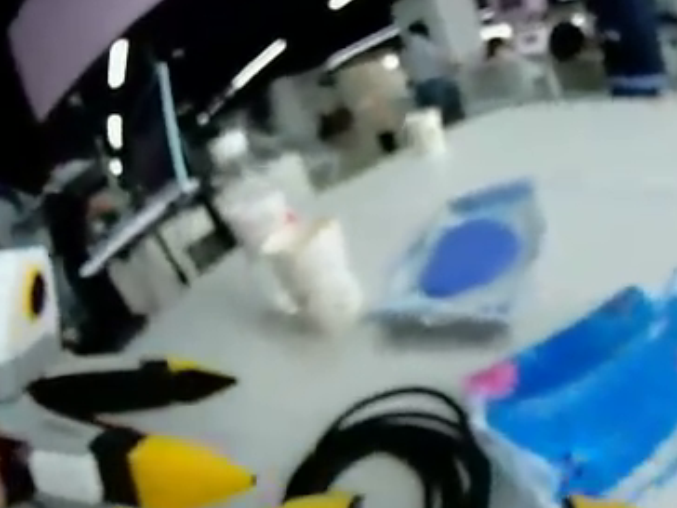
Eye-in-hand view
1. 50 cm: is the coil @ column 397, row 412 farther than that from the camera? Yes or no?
no
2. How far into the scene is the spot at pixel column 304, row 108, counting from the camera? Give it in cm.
approximately 496.9 cm
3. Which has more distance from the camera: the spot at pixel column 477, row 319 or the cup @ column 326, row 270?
the cup @ column 326, row 270
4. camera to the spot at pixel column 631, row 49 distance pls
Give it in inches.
approximately 54.7 in
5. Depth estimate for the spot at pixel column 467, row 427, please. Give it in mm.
approximately 169 mm
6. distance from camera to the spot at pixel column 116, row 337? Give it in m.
approximately 0.583 m
